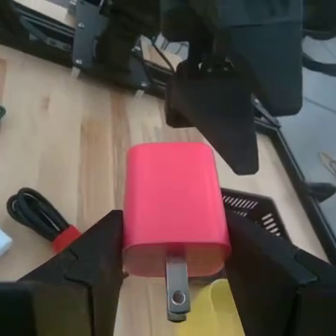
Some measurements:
Query: need width of the pink USB charger block at (x=175, y=210)
[centimetres] No need to be exact. Reply in plain English.
Result: The estimated width of the pink USB charger block at (x=175, y=210) is 3 centimetres.
Query: how long the pink USB charger block at (x=175, y=210) in real life
[centimetres] No need to be exact. Reply in plain English.
Result: In the real world, the longest dimension of the pink USB charger block at (x=175, y=210) is about 5 centimetres.
Query: how far the pink USB charger block at (x=175, y=210) from the metal prong at (x=175, y=289)
[centimetres] No need to be exact. Reply in plain English.
Result: The Euclidean distance from the pink USB charger block at (x=175, y=210) to the metal prong at (x=175, y=289) measures 2 centimetres.
